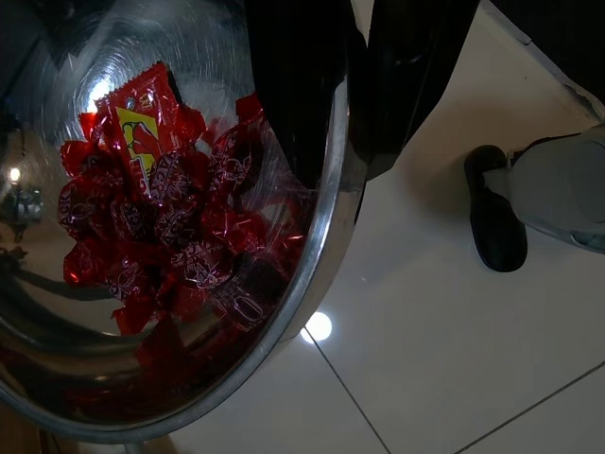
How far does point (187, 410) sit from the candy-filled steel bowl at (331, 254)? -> 0.054 meters
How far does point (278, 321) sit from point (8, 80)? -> 0.172 meters
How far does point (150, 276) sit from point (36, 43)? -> 0.113 meters
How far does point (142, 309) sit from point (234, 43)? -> 0.106 meters
